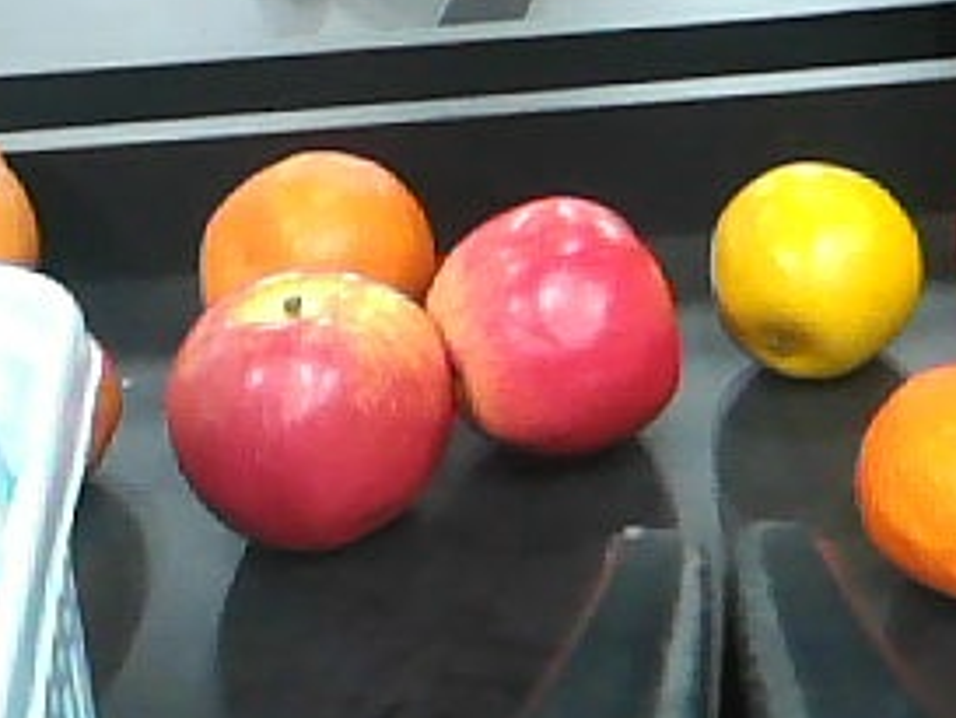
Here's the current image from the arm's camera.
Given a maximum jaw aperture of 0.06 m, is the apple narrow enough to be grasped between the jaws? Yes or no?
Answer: no
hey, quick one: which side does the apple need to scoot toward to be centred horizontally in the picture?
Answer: right
